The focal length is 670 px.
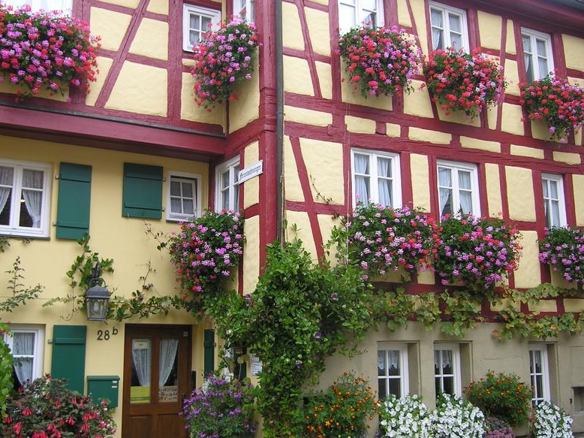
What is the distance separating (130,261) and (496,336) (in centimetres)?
544

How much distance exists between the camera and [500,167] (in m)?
10.8

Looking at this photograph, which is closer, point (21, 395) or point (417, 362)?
point (21, 395)

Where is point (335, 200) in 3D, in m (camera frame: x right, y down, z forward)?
(0.58, -0.24, 9.03)

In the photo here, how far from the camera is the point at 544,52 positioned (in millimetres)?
12075

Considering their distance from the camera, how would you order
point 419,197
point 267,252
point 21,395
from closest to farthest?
point 21,395 → point 267,252 → point 419,197

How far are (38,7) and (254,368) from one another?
18.8 ft

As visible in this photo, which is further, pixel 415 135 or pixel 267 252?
pixel 415 135

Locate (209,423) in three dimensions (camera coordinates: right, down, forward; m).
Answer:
(-1.02, 2.49, 8.08)

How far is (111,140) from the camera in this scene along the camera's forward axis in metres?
9.12

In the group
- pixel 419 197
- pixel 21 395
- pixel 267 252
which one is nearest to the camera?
pixel 21 395

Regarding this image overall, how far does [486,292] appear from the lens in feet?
32.4

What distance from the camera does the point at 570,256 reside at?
10.7 m

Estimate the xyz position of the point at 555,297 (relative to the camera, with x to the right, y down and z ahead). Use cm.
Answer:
(413, 124, 1078)

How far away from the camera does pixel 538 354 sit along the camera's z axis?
420 inches

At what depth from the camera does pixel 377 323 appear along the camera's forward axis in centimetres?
881

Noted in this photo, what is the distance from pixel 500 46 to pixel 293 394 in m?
6.92

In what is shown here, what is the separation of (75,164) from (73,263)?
4.62 ft

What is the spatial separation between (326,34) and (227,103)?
173 centimetres

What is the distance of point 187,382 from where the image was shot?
978 centimetres

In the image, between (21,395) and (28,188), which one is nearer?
(21,395)

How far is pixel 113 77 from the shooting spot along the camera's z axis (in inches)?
364

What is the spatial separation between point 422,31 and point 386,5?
725 mm
